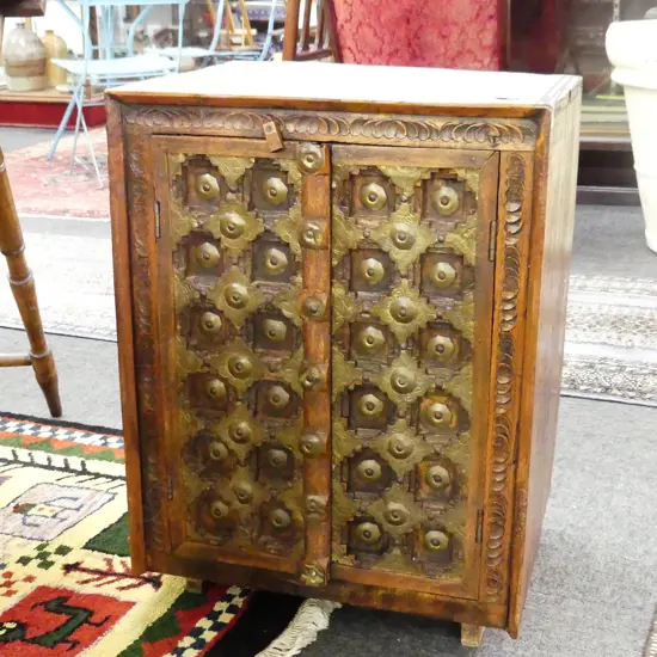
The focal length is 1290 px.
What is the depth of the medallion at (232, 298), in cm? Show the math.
Endpoints: (222, 275), (256, 310)
Actual size ≈ 6.1 cm
Size in the image = √((256 − 222)² + (310 − 275)²) = 49 px
Distance = focal length × actual size ÷ size in the image = 1290 × 6.1 ÷ 49 = 160.6 cm
